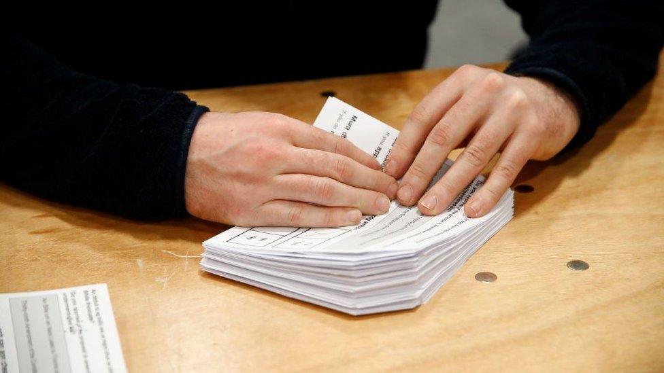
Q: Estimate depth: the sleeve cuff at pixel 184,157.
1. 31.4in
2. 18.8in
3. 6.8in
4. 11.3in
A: 1. 31.4in
